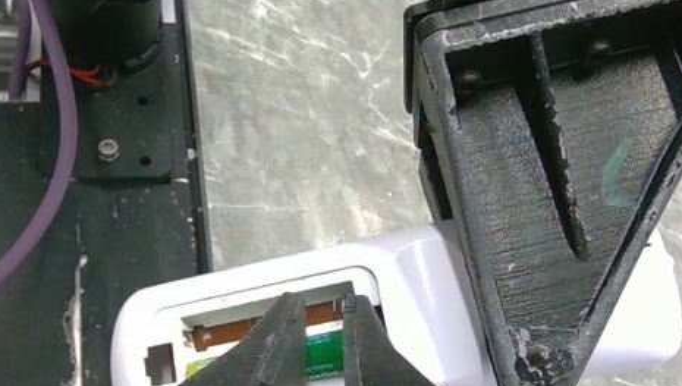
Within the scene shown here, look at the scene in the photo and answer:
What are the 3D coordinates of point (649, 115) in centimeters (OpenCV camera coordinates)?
(7.0, -1.7, 14.4)

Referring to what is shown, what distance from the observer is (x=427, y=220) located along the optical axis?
0.413 m

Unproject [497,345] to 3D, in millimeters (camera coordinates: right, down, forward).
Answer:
(33, 32, 133)

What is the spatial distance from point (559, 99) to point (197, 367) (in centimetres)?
10.7

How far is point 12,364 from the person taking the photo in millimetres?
295

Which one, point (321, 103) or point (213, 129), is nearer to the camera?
point (213, 129)

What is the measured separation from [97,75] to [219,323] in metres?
0.255

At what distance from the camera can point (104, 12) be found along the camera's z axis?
33.4 cm

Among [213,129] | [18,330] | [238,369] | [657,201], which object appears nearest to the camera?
[238,369]

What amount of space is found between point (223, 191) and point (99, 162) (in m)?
0.071

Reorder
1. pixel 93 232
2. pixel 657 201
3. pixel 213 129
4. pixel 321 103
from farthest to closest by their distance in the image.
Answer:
pixel 321 103 > pixel 213 129 > pixel 93 232 > pixel 657 201

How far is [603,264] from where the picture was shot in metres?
0.137

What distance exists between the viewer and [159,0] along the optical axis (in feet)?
1.215

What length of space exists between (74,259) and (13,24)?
0.145m

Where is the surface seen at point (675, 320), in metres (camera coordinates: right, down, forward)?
(0.078, 0.030, 0.146)

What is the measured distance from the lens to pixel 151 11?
362mm

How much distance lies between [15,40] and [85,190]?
0.319ft

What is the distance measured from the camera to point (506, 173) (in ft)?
0.468

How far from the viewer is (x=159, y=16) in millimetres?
378

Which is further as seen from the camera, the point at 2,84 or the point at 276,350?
the point at 2,84

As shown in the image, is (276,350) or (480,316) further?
(480,316)

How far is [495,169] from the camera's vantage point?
14.3 centimetres

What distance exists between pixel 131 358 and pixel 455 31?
0.108 meters
